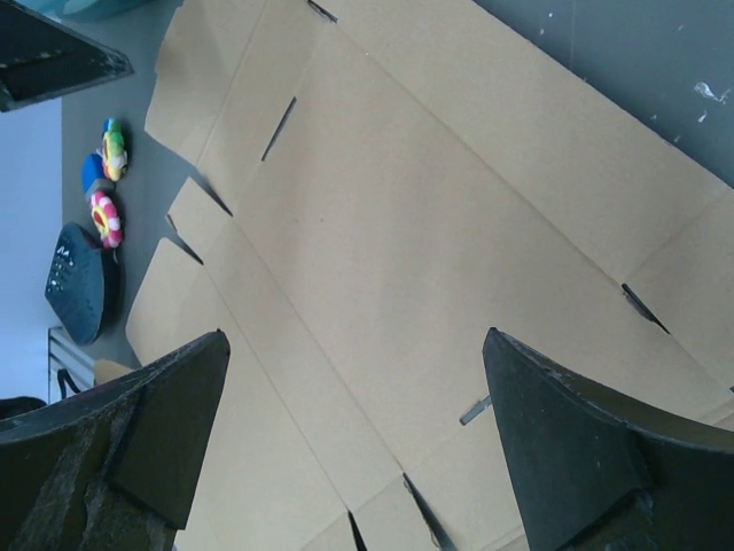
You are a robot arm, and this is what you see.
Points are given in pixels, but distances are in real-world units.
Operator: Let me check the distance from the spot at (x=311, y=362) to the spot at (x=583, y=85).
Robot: 25.3 centimeters
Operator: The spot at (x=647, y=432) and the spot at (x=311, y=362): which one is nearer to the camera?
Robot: The spot at (x=647, y=432)
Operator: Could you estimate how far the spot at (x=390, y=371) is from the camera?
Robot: 30.1 centimeters
